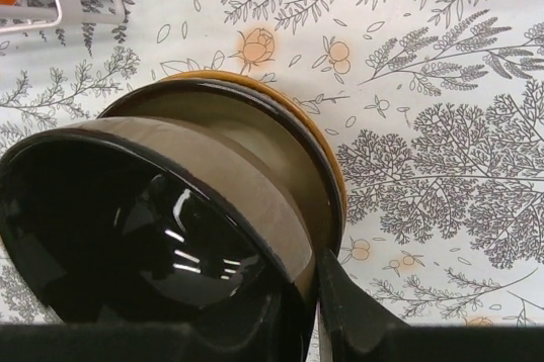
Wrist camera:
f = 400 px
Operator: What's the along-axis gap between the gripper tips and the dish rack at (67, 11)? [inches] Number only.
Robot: 3.8
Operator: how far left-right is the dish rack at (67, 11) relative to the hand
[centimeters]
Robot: left by 10.6
